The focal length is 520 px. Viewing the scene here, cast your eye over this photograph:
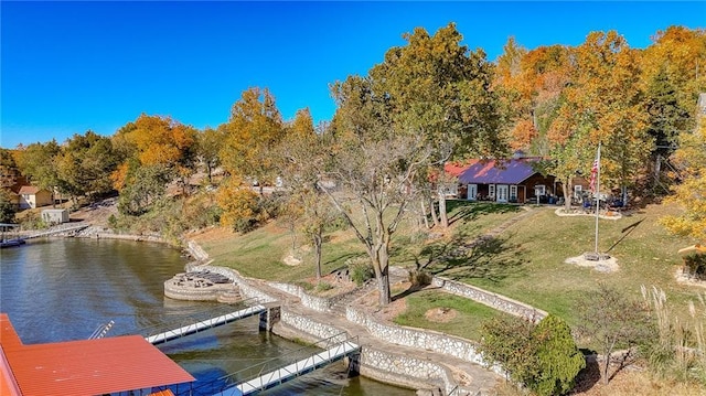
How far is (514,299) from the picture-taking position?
27812 millimetres

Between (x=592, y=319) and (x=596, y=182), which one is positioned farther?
(x=596, y=182)

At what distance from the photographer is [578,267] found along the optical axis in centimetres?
3084

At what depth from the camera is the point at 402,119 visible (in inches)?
1610

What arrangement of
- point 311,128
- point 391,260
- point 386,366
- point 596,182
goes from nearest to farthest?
point 386,366, point 596,182, point 391,260, point 311,128

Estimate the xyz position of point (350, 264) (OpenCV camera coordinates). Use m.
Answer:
(-0.20, 4.83, 37.91)

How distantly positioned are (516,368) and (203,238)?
2023 inches

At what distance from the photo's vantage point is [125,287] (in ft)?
150

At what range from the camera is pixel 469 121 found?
41.7 meters

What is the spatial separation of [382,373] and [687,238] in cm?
2146

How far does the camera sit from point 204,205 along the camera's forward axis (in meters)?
73.9

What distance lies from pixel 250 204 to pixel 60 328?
98.2 ft

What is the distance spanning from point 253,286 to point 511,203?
2704cm

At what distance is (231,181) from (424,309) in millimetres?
40770

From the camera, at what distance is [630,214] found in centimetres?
3953

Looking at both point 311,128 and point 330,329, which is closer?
point 330,329

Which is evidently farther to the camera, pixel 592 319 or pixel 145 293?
pixel 145 293

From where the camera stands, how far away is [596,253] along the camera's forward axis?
31.4 metres

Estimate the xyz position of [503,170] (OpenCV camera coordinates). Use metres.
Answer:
(15.92, -2.92, 54.94)

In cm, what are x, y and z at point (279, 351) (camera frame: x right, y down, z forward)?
(-412, 861, 2919)

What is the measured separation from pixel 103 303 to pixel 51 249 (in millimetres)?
34878

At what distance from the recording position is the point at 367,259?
1519 inches

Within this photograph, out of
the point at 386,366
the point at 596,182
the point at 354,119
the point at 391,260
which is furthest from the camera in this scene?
the point at 354,119
